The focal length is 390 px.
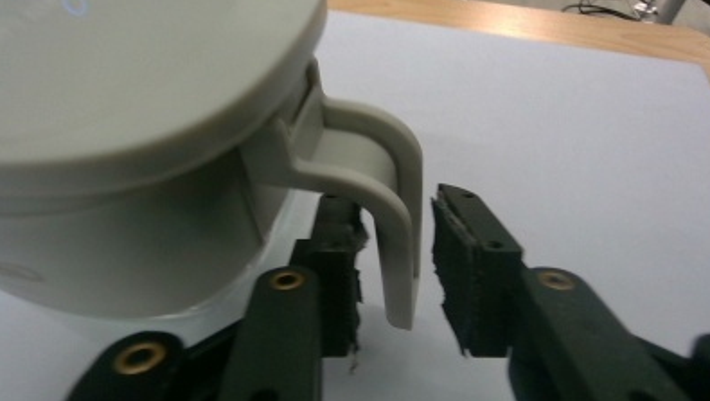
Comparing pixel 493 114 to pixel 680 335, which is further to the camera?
pixel 493 114

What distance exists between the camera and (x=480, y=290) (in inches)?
2.90

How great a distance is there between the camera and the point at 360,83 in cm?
24.7

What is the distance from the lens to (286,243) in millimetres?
174

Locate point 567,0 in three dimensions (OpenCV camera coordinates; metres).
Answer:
(0.944, -0.888, 1.694)

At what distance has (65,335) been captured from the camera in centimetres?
15.2

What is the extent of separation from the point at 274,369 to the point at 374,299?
0.108 metres

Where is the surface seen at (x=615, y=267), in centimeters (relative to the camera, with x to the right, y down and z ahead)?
(11.0, 2.8, 16.2)

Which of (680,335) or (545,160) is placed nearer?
(680,335)

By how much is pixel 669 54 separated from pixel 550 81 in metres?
0.135

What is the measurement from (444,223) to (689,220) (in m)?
0.160

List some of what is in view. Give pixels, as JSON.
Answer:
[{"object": "jug", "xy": [144, 142]}]

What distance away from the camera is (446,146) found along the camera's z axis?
20.9 cm

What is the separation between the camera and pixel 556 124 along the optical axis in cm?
21.8

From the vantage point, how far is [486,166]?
7.86 inches

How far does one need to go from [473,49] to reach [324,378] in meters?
0.232

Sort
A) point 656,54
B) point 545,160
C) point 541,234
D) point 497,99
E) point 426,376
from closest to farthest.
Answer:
1. point 426,376
2. point 541,234
3. point 545,160
4. point 497,99
5. point 656,54

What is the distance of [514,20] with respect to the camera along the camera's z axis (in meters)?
0.324
